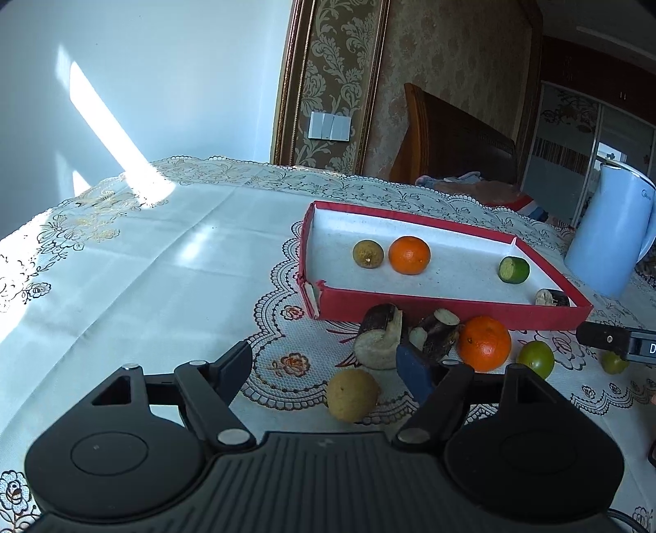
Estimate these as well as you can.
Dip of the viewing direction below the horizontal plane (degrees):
29 degrees
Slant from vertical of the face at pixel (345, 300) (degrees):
10 degrees
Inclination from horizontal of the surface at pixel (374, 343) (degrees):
64 degrees
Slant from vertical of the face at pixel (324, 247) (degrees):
89 degrees
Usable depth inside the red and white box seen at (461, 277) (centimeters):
3.3cm
